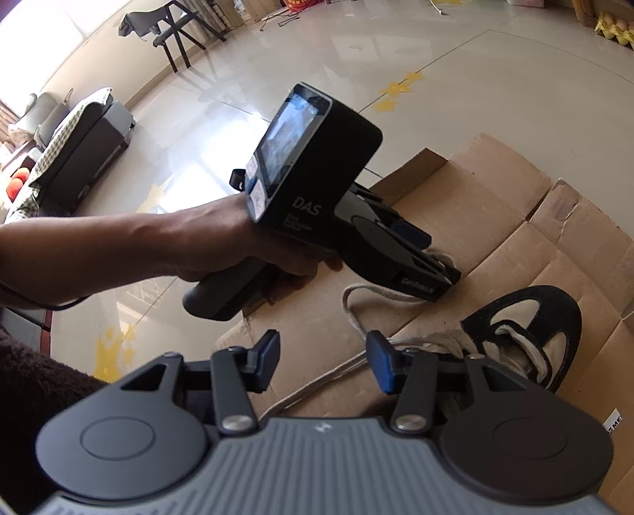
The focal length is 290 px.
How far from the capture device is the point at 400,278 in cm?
17.4

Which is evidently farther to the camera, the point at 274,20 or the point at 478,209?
the point at 274,20

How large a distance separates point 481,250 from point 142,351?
0.516m

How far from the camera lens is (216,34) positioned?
79.92 inches

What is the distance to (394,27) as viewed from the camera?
657mm

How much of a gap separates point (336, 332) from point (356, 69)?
0.589 metres

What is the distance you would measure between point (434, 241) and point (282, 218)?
20.5cm

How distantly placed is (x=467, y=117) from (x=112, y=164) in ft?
5.207

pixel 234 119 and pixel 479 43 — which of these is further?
pixel 234 119

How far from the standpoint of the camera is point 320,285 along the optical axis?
33.2 centimetres

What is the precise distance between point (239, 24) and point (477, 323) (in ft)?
10.509

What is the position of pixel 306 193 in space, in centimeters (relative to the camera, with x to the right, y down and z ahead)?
(-1.0, -3.5, 14.1)

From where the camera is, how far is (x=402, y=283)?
17.8 cm

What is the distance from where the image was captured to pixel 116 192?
88.6cm

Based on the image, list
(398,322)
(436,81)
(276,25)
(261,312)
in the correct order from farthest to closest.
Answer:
(276,25), (436,81), (261,312), (398,322)

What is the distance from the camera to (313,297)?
328 millimetres

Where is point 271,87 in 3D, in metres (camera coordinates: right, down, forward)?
(-0.151, -0.491, 0.700)

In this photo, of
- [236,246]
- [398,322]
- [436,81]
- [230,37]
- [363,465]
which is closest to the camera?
[363,465]

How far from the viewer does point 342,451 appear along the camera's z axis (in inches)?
1.81

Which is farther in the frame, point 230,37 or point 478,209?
point 230,37

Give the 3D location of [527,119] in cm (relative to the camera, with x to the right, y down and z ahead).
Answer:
(30.1, -21.8, 32.5)

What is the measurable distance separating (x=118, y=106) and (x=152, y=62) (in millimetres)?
1446

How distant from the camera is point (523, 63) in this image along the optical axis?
0.386 meters
